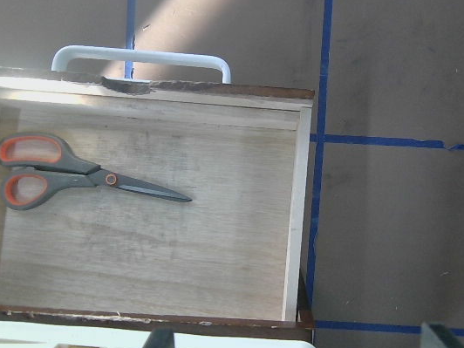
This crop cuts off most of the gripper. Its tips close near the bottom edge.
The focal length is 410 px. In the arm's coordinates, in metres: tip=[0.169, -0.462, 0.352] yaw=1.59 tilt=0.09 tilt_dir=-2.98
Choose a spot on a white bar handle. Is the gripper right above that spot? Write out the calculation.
White bar handle: pixel (70, 52)
Where the gripper would land: (283, 244)
Error right in the picture ≈ -0.191 m
Error up in the picture ≈ 0.183 m
Picture right, in the arm's axes = (cos(yaw), sin(yaw)) = (cos(1.59), sin(1.59)) = (-0.019, 1.000)
Picture up, in the arm's axes = (-sin(yaw), cos(yaw)) = (-1.000, -0.019)
Move = error right × picture right + error up × picture up = -0.191 × (-0.019, 1.000) + 0.183 × (-1.000, -0.019) = (-0.179, -0.194) m
New position = tip + move = (0.169, -0.462) + (-0.179, -0.194) = (-0.010, -0.656) m
Distance to move = √((-0.179)² + (-0.194)²) = 0.264 m
Lined up (within 0.02 m)? 0.264 ≥ 0.02, so no
